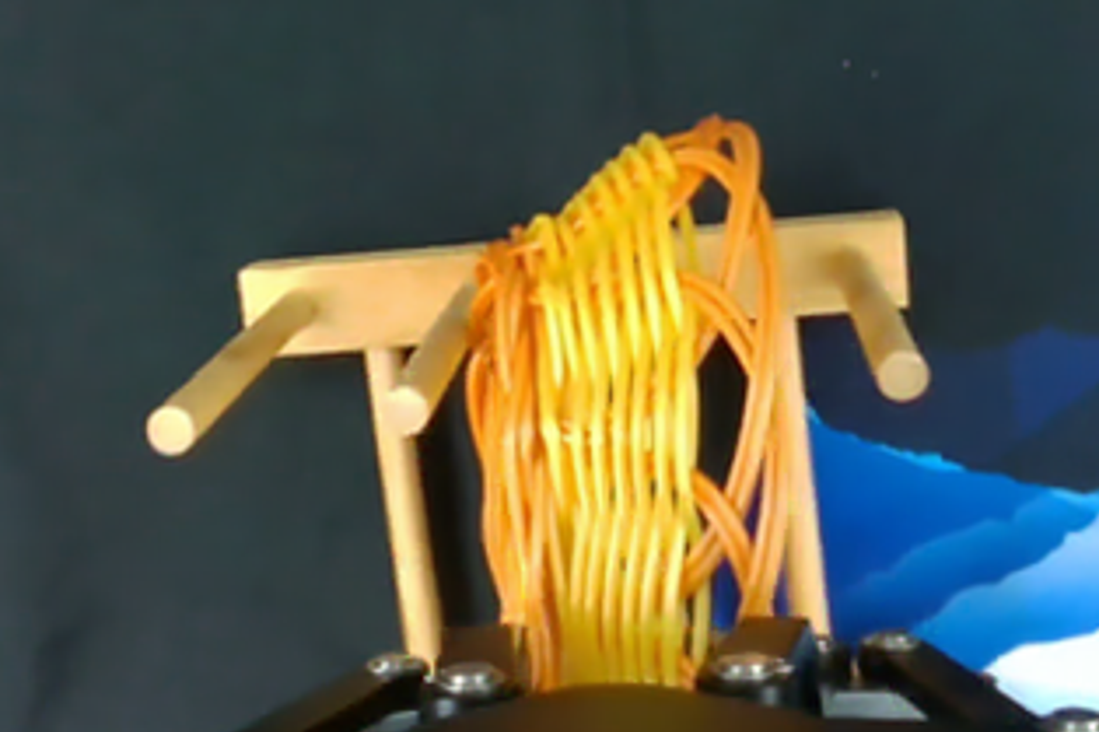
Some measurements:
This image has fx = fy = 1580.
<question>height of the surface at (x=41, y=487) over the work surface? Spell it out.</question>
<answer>zero millimetres</answer>
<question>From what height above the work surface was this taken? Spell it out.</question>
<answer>three hundred seventy-two millimetres</answer>
